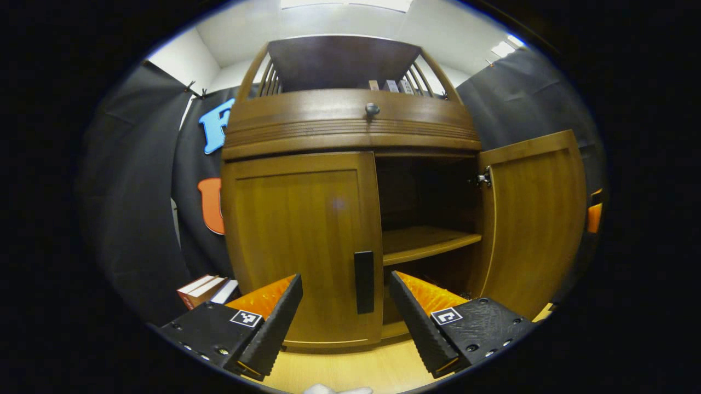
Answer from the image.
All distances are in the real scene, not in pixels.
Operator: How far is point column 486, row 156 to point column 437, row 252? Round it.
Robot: Estimated: 10 inches.
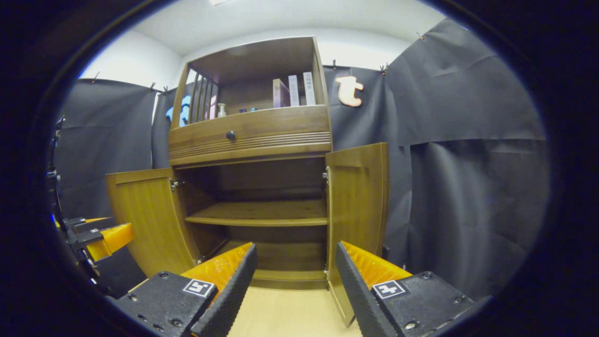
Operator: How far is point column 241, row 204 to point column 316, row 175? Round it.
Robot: Estimated: 15 inches.
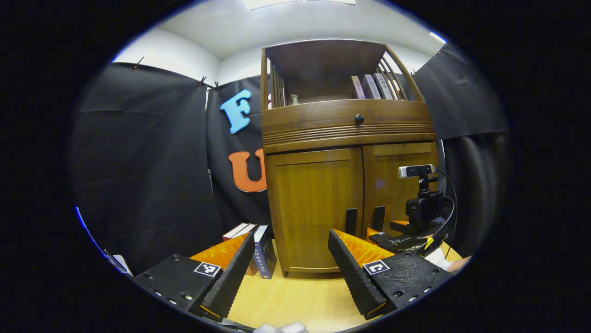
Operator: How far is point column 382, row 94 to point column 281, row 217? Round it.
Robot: Estimated: 28 inches.
